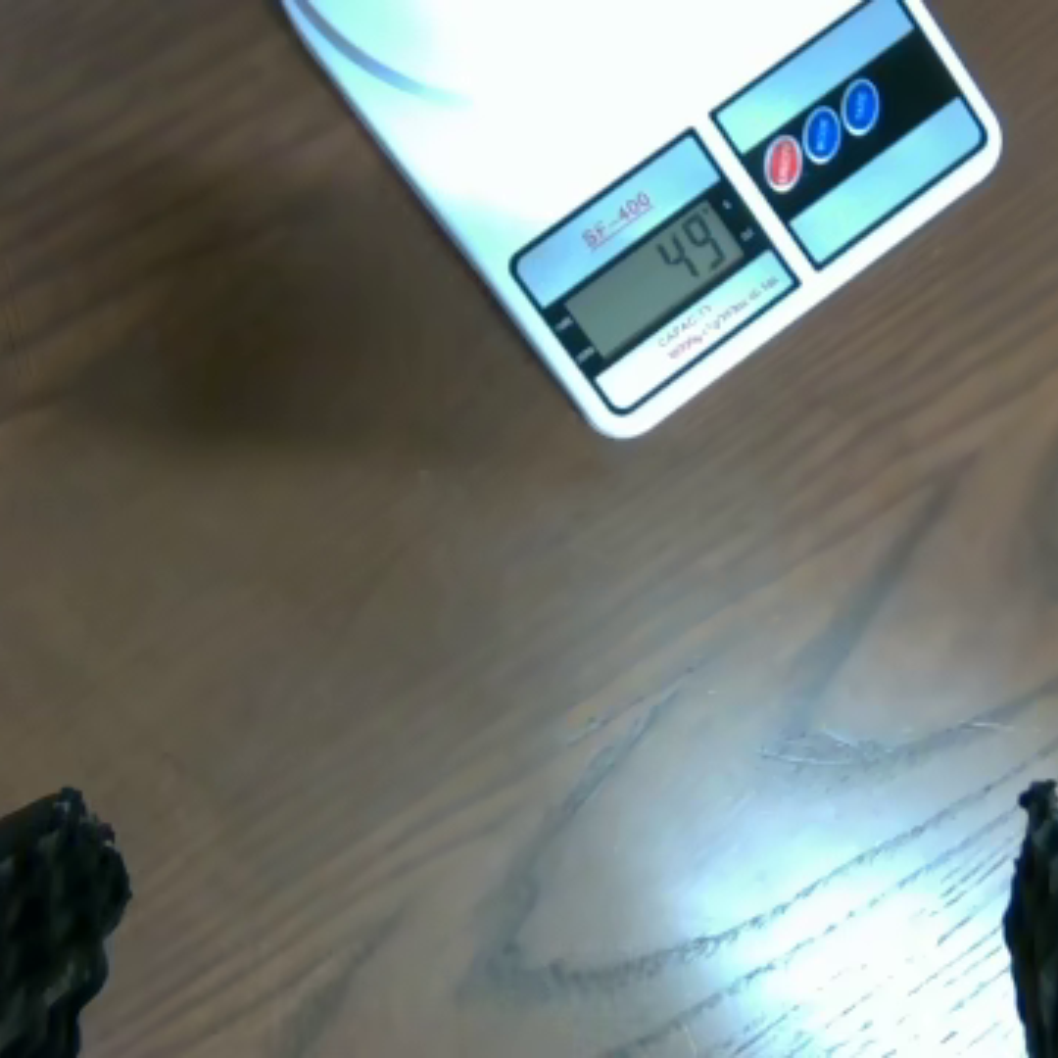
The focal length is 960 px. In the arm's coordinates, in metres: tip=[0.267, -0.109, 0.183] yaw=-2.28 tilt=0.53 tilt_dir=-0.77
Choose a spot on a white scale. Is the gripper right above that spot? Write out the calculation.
White scale: at (674, 157)
Where the gripper would land: (546, 692)
Error right in the picture ≈ 0.034 m
Error up in the picture ≈ 0.153 m
Picture right, in the arm's axes = (cos(yaw), sin(yaw)) = (cos(-2.28), sin(-2.28)) = (-0.651, -0.759)
Picture up, in the arm's axes = (-sin(yaw), cos(yaw)) = (0.759, -0.651)
Move = error right × picture right + error up × picture up = 0.034 × (-0.651, -0.759) + 0.153 × (0.759, -0.651) = (0.094, -0.125) m
Target = tip + move = (0.267, -0.109) + (0.094, -0.125) = (0.361, -0.234) m
Length of the move = √(0.094² + (-0.125)²) = 0.156 m
Lined up (within 0.02 m)? 0.156 ≥ 0.02, so no
